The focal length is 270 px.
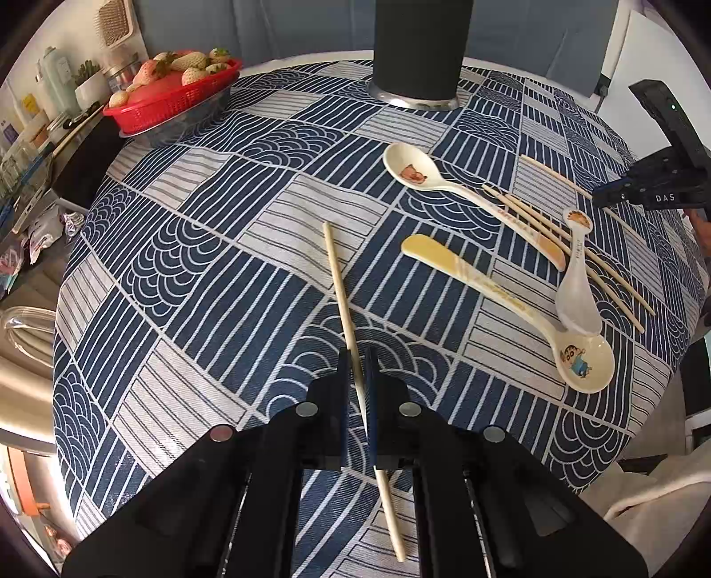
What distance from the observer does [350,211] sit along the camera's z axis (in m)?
0.174

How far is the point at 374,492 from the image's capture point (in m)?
0.100

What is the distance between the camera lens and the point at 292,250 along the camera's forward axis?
16.0cm

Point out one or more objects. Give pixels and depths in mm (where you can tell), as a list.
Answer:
- pale chopstick (337, 275): 151 mm
- pig-print spoon (411, 170): 190 mm
- yellow-handled spoon (583, 360): 121 mm
- blue patterned tablecloth (212, 275): 152 mm
- tall black cylinder holder (421, 45)
- white spoon (578, 301): 131 mm

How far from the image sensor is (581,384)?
0.110m

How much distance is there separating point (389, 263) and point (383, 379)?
76 mm

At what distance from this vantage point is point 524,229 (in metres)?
0.158

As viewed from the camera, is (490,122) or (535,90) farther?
(535,90)

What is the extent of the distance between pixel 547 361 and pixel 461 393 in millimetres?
60

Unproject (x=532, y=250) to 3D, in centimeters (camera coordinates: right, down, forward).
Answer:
(12.5, -2.7, 16.2)

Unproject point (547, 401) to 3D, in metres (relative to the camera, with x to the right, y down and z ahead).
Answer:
(0.108, 0.063, 0.115)

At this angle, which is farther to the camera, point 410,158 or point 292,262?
point 410,158

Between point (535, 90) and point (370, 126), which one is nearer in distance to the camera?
point (370, 126)

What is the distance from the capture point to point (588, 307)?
12.7 cm

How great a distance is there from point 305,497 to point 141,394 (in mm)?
109

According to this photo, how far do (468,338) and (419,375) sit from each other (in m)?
0.034

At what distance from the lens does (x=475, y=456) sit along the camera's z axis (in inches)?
2.40

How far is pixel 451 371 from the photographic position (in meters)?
0.127
